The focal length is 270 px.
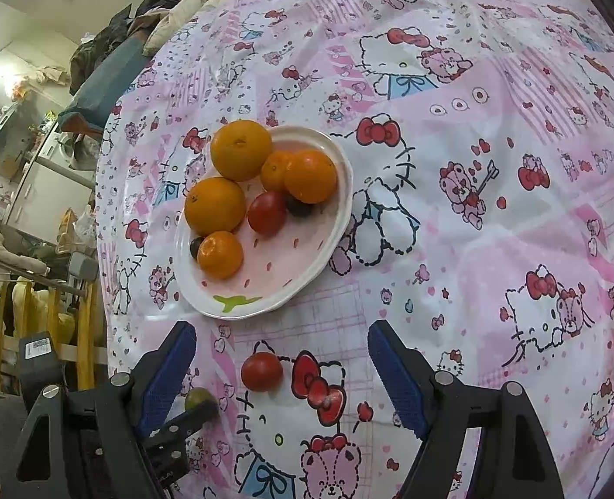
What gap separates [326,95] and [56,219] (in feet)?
8.577

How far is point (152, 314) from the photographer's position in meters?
0.272

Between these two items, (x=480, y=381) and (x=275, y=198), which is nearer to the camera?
(x=480, y=381)

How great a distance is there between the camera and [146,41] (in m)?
0.547

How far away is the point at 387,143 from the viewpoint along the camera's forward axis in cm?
20.5

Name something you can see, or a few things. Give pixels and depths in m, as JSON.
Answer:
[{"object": "green fruit", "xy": [200, 398], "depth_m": 0.196}, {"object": "cloth", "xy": [488, 208], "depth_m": 0.164}, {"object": "red tomato", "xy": [262, 370], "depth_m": 0.182}]

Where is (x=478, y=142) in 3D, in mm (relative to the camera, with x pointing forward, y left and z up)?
(165, -135, 82)

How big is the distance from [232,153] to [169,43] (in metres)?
0.549

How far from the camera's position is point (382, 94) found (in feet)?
0.730

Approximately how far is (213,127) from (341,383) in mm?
341

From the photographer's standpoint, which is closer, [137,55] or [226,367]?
[226,367]

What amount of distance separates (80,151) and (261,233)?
82.9 cm

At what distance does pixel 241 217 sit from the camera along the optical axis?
256 mm

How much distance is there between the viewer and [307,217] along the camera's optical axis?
23.0 cm

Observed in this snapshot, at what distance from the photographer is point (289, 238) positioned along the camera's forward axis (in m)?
0.235

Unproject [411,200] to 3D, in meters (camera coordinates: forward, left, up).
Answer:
(0.186, -0.077, 0.036)

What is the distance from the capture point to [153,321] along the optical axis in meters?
0.269

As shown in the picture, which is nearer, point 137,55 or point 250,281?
point 250,281
